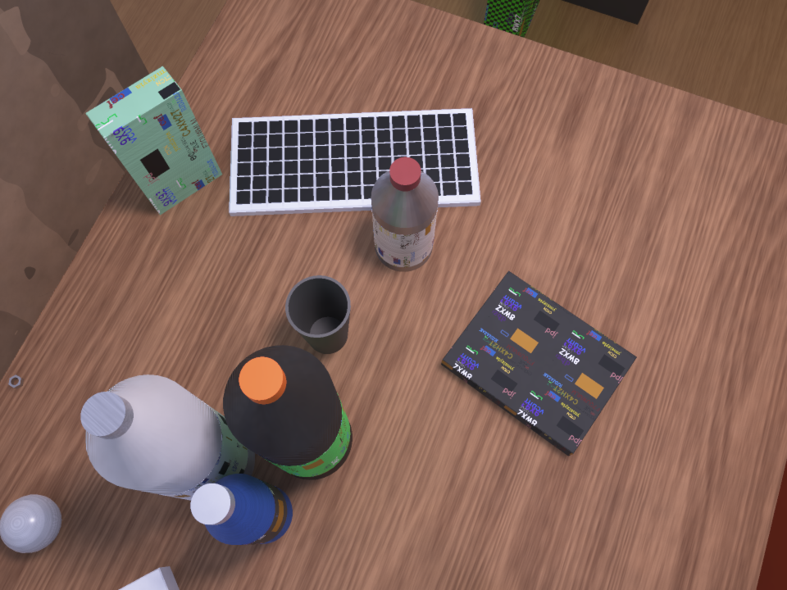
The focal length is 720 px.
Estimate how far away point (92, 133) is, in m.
1.403
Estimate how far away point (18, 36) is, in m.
1.130
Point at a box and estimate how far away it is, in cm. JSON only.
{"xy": [539, 362], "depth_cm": 78.8}
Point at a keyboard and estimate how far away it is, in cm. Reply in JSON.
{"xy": [347, 159], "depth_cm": 87.8}
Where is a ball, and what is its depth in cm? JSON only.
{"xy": [30, 524], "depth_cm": 70.9}
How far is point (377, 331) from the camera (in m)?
0.826
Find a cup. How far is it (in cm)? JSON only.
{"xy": [320, 312], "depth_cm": 81.2}
